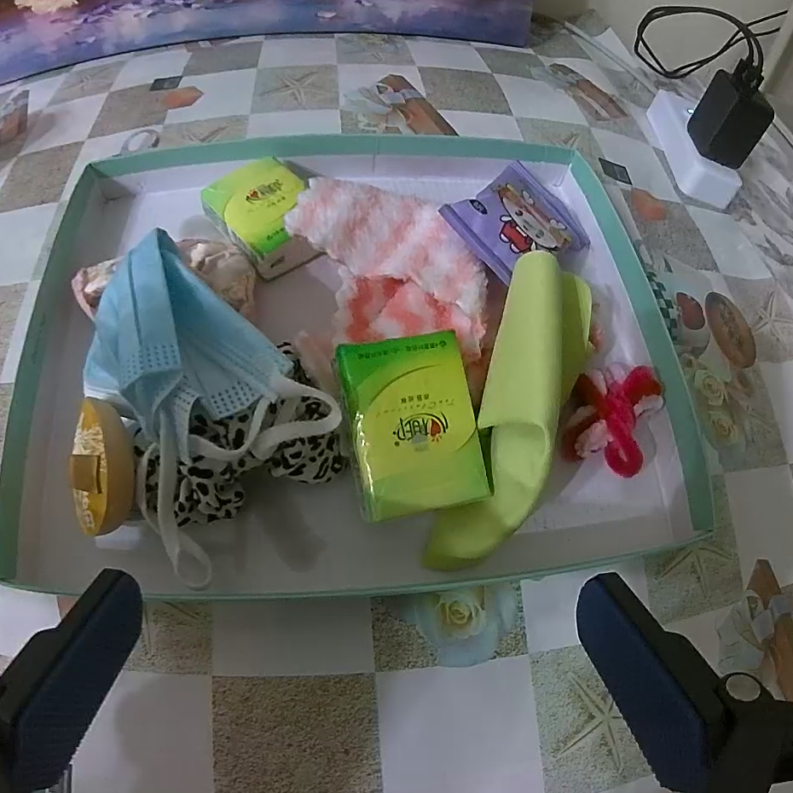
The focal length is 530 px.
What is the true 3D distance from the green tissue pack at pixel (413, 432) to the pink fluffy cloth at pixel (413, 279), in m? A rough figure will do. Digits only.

0.07

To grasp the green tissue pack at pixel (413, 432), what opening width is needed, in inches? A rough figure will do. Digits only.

2

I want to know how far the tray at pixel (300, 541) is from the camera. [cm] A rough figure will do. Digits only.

20

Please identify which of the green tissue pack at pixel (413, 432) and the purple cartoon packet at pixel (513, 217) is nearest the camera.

green tissue pack

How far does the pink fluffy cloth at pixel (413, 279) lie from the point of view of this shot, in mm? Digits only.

205

